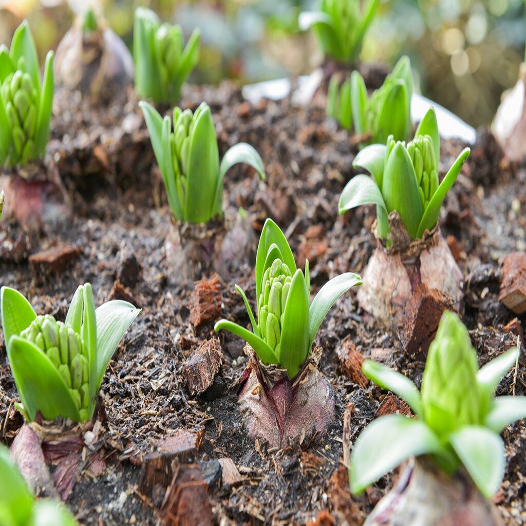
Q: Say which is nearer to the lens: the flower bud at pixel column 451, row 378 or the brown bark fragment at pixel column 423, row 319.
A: the flower bud
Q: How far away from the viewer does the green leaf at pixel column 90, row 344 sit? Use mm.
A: 416 mm
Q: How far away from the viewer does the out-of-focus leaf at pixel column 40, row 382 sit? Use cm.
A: 40.7 cm
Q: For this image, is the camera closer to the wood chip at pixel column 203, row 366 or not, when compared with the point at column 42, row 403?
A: no
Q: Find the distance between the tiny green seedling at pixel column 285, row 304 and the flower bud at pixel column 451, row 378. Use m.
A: 0.098 m
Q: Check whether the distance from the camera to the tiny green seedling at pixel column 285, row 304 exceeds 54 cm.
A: no
